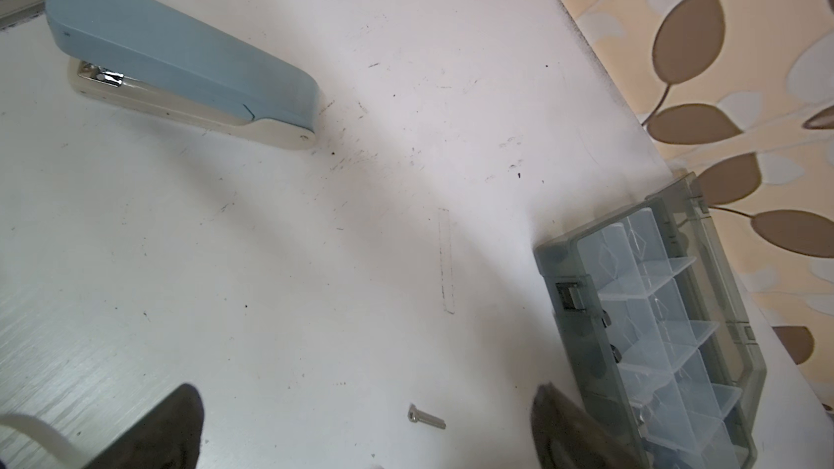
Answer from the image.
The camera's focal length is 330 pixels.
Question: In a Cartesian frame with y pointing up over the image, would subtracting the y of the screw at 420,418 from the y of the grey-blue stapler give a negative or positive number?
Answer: positive

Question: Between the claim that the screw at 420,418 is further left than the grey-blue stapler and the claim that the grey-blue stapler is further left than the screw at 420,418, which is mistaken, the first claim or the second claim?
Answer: the first claim

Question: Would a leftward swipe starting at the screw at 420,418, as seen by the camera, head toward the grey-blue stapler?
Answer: yes

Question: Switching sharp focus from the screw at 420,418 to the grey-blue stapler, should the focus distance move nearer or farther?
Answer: nearer

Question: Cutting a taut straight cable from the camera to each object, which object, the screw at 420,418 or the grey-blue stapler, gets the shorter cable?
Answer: the grey-blue stapler

